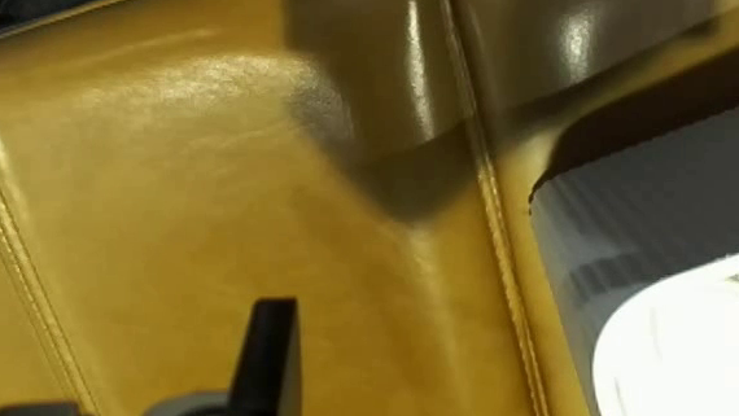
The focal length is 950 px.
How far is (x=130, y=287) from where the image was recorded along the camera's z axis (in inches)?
17.38

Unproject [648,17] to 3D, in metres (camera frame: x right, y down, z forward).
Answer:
(0.118, -0.081, 0.402)

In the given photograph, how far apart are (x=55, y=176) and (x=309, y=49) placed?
0.419ft

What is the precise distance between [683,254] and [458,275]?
0.17 meters

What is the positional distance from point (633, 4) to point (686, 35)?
2.7 cm

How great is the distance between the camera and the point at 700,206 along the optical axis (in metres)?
0.30

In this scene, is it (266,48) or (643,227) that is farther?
(266,48)

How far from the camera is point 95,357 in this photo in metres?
0.45

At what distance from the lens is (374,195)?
42.3cm

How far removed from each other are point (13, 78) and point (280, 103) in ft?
0.39

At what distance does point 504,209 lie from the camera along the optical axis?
0.42 m

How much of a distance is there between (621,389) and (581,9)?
0.624 feet

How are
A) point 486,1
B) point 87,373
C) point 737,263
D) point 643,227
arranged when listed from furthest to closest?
point 87,373
point 486,1
point 643,227
point 737,263

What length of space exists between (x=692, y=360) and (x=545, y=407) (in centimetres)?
7.2

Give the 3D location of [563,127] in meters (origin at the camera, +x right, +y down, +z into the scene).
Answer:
(0.084, -0.035, 0.412)

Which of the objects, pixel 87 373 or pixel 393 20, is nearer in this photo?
pixel 393 20

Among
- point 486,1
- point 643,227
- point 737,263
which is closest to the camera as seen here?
point 737,263

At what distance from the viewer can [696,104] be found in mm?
411

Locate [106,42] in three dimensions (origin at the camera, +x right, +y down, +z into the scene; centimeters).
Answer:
(-11.4, -7.2, 41.7)

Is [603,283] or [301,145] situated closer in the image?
[603,283]

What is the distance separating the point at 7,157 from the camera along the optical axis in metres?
0.42

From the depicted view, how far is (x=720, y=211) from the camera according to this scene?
0.29m

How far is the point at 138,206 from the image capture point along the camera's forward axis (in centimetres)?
43.0
